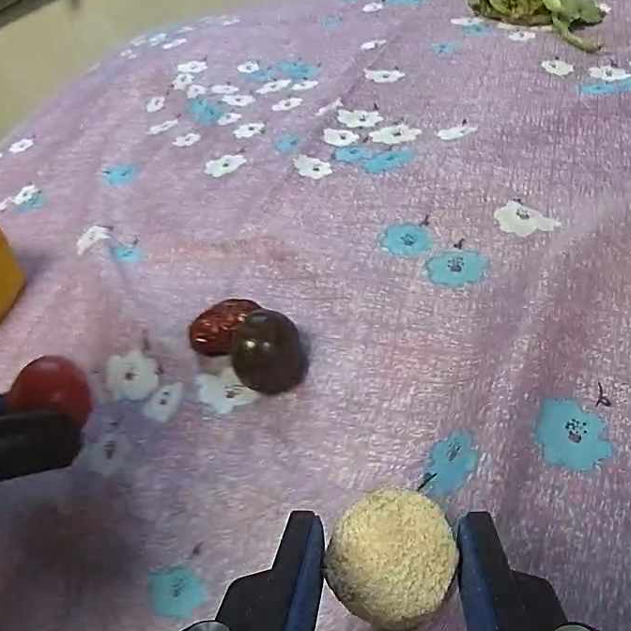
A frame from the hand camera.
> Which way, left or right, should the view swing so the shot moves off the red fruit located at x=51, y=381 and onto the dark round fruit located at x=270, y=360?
right
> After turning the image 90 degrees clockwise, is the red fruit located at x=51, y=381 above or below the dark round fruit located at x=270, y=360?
above
